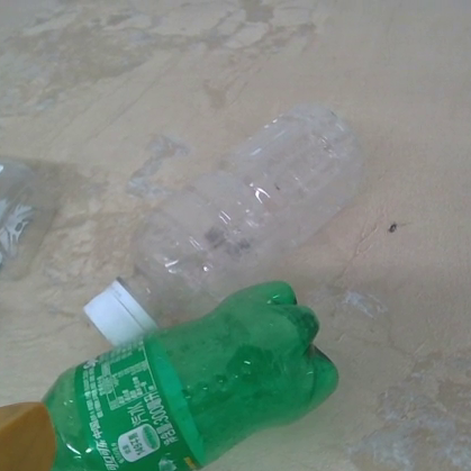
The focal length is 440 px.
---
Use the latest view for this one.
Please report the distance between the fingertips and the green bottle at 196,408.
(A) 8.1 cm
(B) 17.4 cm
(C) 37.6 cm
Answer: A
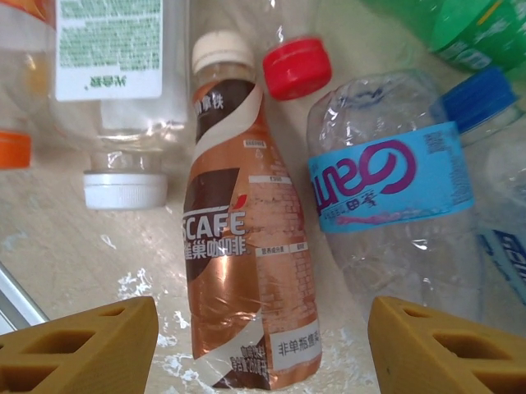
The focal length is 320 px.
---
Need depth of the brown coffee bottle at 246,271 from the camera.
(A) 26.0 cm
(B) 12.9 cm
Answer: B
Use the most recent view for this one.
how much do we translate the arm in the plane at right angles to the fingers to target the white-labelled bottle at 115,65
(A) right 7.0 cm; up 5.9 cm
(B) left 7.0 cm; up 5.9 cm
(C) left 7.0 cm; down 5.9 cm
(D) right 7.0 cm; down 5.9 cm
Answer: B
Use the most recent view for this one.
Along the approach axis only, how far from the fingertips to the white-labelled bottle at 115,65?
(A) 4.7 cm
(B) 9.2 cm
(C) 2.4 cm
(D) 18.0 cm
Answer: B
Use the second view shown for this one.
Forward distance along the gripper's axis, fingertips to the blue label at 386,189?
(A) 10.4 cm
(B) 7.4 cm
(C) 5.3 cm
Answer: C
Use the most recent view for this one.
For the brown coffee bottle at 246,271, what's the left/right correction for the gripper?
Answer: Left 0.7 cm.
